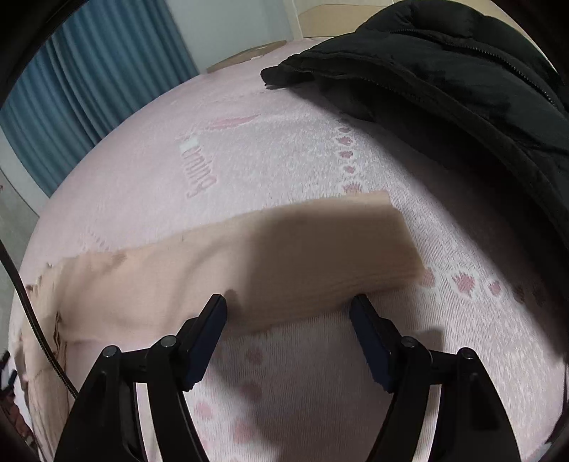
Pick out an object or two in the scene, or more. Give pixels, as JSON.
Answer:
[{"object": "black jacket", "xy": [462, 89]}]

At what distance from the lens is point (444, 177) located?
137 mm

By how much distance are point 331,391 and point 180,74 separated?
204.3 centimetres

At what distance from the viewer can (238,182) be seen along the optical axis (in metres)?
0.187

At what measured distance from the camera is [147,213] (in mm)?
206

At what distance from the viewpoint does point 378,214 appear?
13.2 centimetres

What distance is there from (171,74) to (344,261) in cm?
199.2

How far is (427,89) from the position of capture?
0.266ft

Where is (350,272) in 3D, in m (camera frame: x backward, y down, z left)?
(-0.114, 0.016, -0.033)

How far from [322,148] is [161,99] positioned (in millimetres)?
1085

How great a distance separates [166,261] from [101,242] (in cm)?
16.2

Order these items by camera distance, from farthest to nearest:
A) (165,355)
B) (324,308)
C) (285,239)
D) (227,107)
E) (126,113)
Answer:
(126,113) → (227,107) → (285,239) → (324,308) → (165,355)

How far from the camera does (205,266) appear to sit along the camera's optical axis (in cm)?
13.9

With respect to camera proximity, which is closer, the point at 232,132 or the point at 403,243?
the point at 403,243

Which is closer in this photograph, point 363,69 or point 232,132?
point 363,69

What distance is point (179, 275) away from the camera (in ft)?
0.455

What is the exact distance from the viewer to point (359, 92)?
0.528 ft

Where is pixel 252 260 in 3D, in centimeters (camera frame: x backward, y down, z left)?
(-13.3, 1.2, 2.2)
